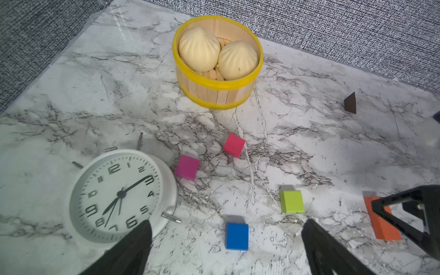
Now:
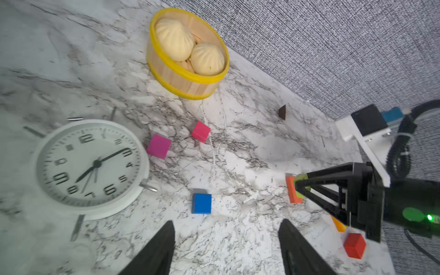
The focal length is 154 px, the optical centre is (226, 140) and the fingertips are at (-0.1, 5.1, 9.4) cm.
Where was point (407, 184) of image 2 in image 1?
out of view
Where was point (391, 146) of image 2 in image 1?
out of view
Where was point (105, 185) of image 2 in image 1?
[127, 217]
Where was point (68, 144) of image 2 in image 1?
[99, 176]
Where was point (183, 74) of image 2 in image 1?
[207, 84]
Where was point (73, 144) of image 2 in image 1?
[103, 175]
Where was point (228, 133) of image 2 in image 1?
[269, 143]
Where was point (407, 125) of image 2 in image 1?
out of view
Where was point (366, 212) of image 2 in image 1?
out of view
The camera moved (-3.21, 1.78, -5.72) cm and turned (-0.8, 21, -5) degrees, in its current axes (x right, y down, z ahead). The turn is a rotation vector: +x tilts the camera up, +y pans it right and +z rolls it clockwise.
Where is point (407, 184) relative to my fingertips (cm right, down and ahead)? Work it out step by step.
In image 1: out of view, so can't triangulate
Estimated depth ~ 17.9 cm
Right of the camera ~ 21.1 cm
Down from the camera ~ 4.8 cm
From the fingertips = (right, down, depth) - fingertips = (21.1, 4.8, 17.9) - (-0.1, 5.1, 9.4) = (21.2, -0.3, 8.5) cm
Between the fingers? no
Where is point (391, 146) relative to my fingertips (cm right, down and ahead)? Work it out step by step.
In image 1: out of view, so can't triangulate
Estimated depth ~ 18.0 cm
Right of the camera ~ 19.4 cm
Down from the camera ~ 0.5 cm
From the fingertips = (right, down, depth) - fingertips = (19.4, 0.5, 18.0) - (-0.1, 5.1, 9.4) = (19.5, -4.6, 8.6) cm
Between the fingers? no
